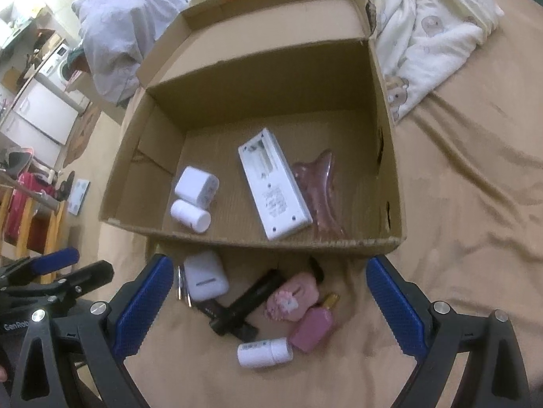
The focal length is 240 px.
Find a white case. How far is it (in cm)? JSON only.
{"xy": [205, 276], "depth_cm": 23.6}
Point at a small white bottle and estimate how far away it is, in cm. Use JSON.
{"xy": [190, 216], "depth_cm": 26.9}
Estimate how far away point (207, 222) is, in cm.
27.8
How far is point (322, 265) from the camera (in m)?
0.221
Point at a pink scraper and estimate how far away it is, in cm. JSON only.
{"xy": [319, 184], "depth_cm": 24.9}
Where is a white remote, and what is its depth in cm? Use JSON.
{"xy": [274, 188], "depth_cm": 25.0}
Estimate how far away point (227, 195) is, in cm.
29.2
